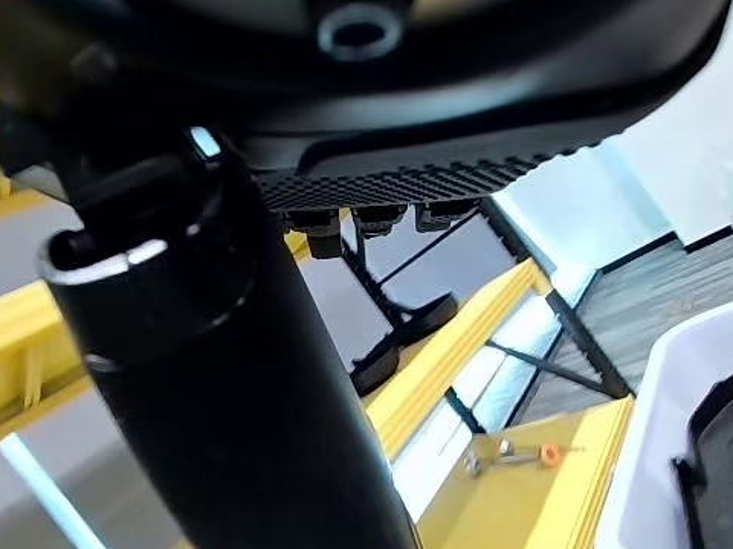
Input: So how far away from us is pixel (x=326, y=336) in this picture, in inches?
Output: approx. 2.8in
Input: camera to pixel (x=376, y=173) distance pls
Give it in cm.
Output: approx. 7.0cm
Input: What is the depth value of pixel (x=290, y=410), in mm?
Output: approx. 62mm
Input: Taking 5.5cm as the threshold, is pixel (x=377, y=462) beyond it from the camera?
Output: yes
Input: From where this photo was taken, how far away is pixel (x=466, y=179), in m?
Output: approx. 0.078m
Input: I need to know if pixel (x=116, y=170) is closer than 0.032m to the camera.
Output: no
